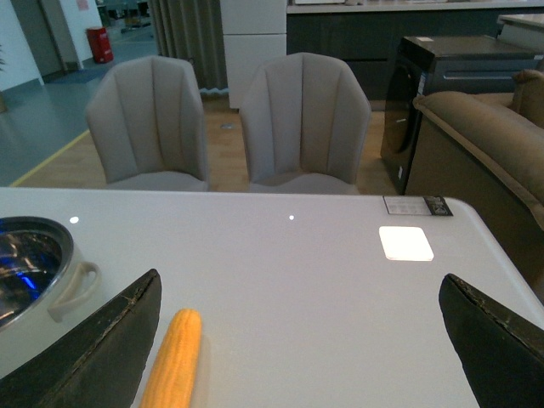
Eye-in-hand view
### Can you tell me the distance from the gripper's fingers to the corn? Measure in inches. Roughly is fine.
14 inches

